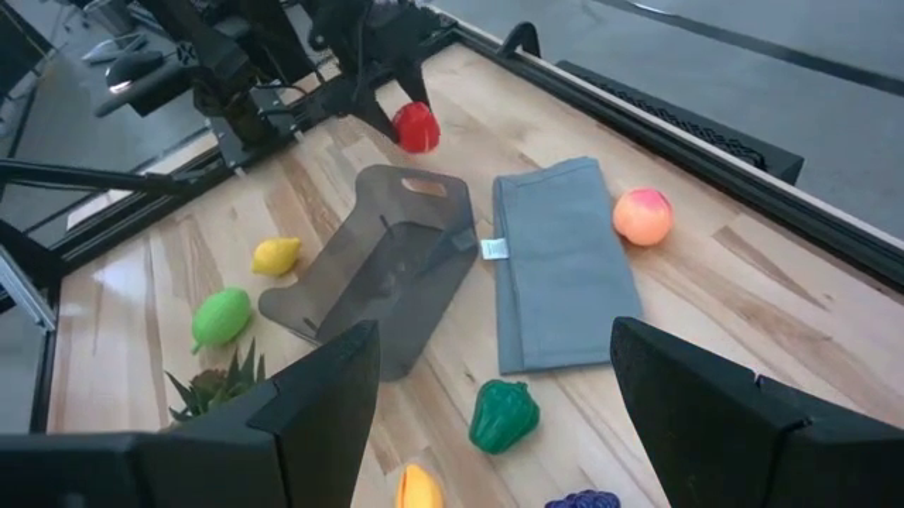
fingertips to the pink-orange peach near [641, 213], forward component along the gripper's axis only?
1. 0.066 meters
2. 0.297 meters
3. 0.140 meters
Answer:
2
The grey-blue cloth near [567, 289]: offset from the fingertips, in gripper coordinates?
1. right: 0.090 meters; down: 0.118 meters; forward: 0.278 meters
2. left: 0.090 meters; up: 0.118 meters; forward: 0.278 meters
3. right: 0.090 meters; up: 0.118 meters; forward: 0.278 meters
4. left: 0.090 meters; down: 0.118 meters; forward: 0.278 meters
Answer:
1
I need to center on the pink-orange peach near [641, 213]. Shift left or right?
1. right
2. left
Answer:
1
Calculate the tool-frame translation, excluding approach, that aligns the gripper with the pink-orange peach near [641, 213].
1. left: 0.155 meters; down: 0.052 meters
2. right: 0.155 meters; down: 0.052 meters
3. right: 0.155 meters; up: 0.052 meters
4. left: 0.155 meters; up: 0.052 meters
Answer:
2
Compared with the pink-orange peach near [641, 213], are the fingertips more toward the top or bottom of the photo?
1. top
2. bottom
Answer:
2
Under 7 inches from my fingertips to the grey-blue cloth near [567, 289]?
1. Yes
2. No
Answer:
2
